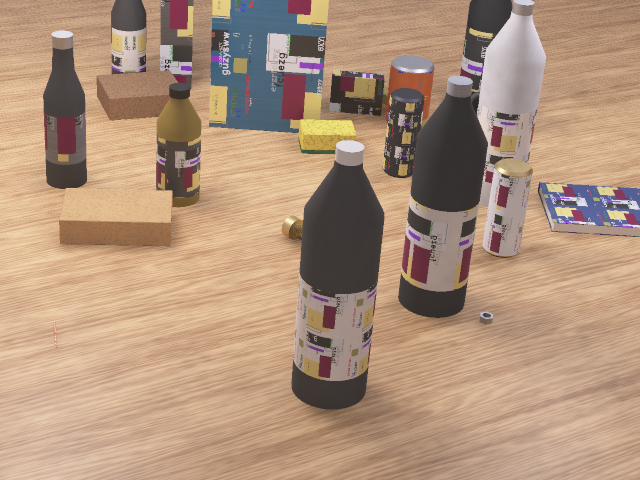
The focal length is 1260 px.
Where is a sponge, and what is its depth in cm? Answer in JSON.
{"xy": [324, 135], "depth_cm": 202.1}
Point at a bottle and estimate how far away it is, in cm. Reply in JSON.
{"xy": [337, 285], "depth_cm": 135.7}
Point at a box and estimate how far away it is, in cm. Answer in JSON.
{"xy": [116, 217], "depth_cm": 172.3}
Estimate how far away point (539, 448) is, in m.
1.402
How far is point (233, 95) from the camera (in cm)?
207.1
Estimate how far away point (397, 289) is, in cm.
168.1
